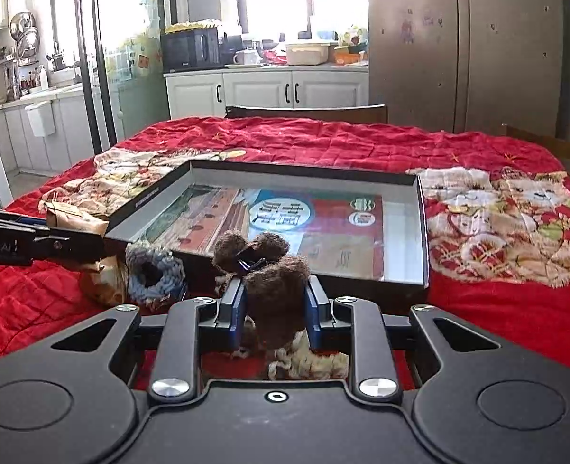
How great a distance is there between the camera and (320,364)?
220 millimetres

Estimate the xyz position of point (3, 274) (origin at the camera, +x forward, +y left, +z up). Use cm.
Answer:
(32.0, 33.1, -6.0)

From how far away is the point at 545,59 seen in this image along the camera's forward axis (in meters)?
1.077

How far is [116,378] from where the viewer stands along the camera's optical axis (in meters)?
0.057

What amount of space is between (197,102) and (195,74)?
18.3cm

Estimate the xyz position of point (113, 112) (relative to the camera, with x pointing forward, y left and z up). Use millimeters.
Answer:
(1921, 1069, 721)

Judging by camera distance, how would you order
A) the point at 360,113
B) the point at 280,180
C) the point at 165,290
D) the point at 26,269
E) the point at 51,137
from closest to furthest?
1. the point at 165,290
2. the point at 26,269
3. the point at 280,180
4. the point at 360,113
5. the point at 51,137

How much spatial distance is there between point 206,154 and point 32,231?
49.8 cm

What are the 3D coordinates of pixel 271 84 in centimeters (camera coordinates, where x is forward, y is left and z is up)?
(192.2, 7.9, 84.7)

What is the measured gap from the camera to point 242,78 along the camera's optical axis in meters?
1.956

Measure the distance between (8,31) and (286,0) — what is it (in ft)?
10.314

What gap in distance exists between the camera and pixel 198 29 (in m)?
1.889

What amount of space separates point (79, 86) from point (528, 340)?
2935 mm

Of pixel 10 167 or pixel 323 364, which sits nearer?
pixel 323 364

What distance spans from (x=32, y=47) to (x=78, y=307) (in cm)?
409.3

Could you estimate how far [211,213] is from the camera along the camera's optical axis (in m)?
0.418

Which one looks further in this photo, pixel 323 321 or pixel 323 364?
pixel 323 364

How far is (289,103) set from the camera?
1.943m

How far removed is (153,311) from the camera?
0.915ft

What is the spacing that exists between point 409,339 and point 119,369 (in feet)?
0.230

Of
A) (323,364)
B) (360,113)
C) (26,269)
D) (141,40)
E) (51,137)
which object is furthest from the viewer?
(51,137)

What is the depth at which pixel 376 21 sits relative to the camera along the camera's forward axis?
1266mm
